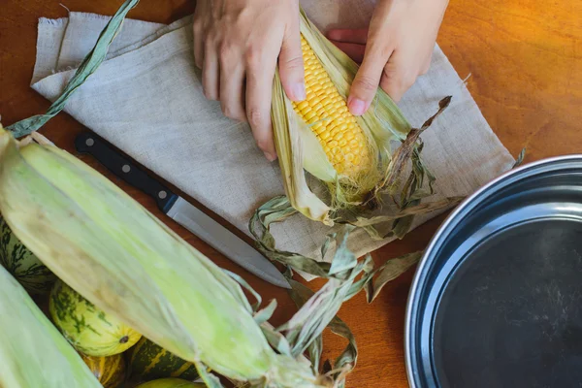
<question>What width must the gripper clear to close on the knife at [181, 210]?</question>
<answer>18 millimetres</answer>
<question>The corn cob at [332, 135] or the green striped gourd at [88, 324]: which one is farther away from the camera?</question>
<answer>the corn cob</answer>
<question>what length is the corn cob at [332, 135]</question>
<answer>178 millimetres</answer>
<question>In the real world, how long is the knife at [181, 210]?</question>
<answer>229 millimetres</answer>
